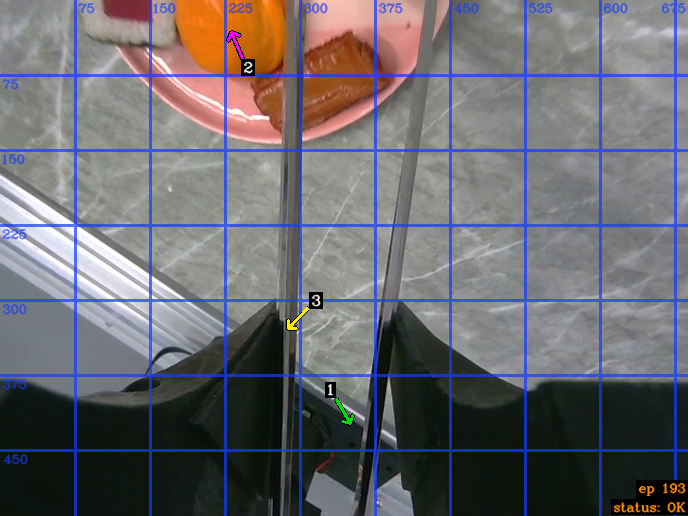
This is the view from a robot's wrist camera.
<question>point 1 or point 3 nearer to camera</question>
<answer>Point 3.</answer>
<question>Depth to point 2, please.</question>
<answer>About 20.2 cm.</answer>
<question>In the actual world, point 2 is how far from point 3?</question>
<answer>About 15.1 cm.</answer>
